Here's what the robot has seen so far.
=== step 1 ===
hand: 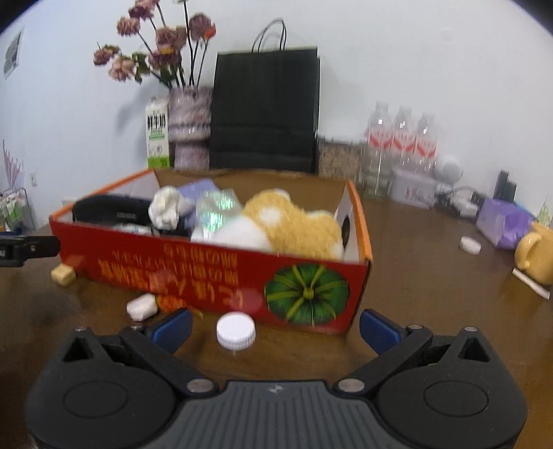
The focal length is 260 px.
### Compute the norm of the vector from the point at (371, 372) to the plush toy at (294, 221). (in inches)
6.9 inches

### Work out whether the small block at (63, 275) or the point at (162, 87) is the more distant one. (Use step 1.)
The point at (162, 87)

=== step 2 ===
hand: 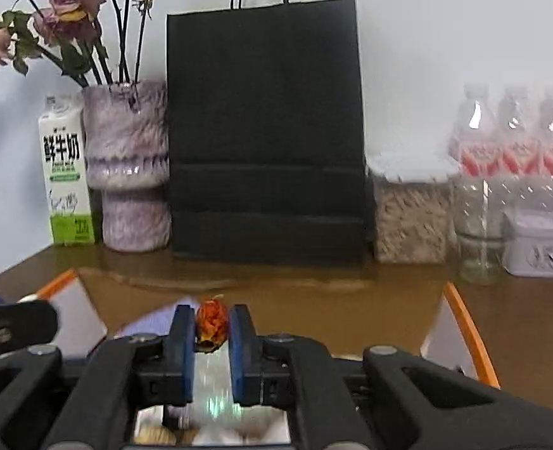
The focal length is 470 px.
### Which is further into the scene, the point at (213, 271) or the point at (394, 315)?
The point at (213, 271)

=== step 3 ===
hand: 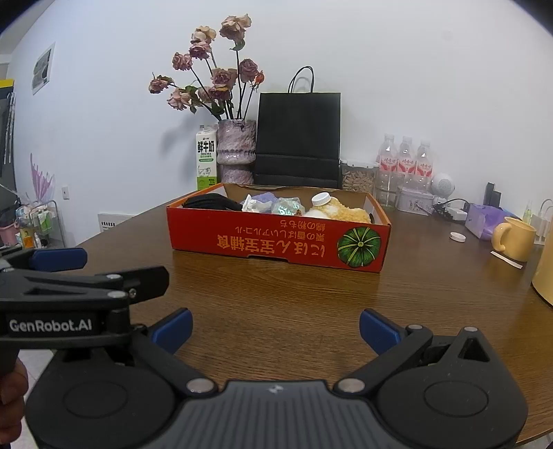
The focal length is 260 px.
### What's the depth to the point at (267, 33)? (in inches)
26.6 inches

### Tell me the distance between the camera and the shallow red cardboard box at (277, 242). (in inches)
14.0 inches

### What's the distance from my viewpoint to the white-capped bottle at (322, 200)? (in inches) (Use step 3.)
15.3 inches

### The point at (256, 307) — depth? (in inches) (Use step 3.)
10.9 inches

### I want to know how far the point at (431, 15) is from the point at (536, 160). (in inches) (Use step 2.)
9.7 inches

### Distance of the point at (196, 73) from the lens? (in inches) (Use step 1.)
21.0 inches

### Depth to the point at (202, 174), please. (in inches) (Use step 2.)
24.2 inches

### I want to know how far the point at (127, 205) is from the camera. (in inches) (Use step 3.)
44.5 inches

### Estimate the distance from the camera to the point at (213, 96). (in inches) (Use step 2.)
23.0 inches

